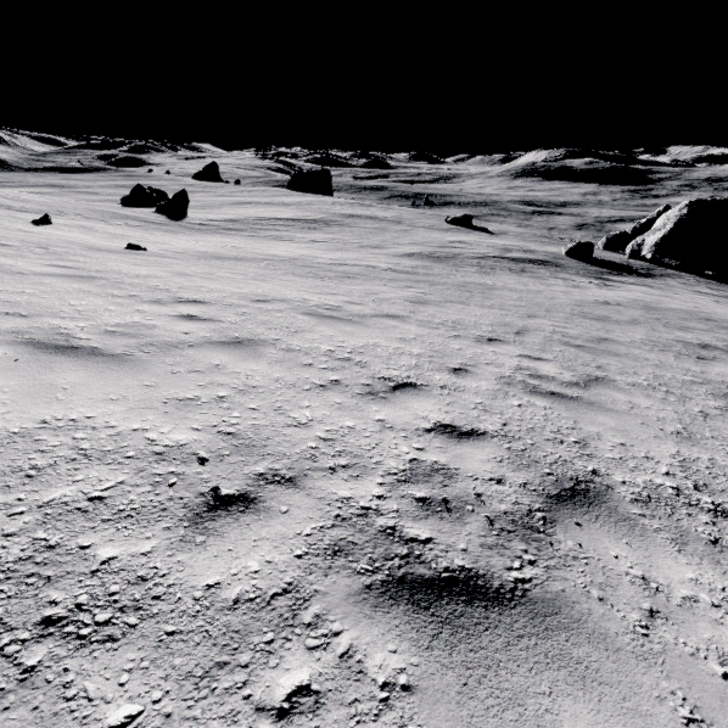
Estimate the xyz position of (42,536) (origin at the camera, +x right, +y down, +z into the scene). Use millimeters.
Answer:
(-1541, 826, 1839)

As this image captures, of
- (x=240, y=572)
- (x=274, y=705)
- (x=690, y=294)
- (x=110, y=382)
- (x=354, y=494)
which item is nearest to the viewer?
(x=274, y=705)

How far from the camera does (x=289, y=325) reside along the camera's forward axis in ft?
20.7

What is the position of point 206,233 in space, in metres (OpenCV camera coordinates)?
(-9.54, -7.90, 23.78)

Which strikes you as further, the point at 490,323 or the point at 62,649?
the point at 490,323

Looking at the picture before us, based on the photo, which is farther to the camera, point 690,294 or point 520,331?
point 690,294

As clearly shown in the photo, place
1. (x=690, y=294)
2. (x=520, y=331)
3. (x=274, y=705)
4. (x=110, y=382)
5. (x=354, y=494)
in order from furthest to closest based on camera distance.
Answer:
(x=690, y=294) > (x=520, y=331) > (x=110, y=382) > (x=354, y=494) > (x=274, y=705)

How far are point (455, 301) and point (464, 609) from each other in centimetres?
1087

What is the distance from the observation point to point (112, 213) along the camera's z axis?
88.1ft

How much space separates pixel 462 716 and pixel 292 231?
30229mm

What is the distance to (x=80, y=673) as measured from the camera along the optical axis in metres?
1.37

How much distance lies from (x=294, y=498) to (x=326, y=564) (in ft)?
1.81

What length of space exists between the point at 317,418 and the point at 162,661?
2.29 metres

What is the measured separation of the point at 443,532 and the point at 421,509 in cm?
23

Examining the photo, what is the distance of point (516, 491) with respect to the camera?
10.3 feet

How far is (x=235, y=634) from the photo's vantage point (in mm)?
1615

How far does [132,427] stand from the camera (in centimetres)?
285

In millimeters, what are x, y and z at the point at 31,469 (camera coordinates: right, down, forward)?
(-1928, 611, 2235)

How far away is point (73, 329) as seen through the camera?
14.5 ft

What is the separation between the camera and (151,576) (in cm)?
177

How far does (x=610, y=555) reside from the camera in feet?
8.63

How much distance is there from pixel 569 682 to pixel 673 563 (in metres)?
1.55

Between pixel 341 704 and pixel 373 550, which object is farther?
pixel 373 550
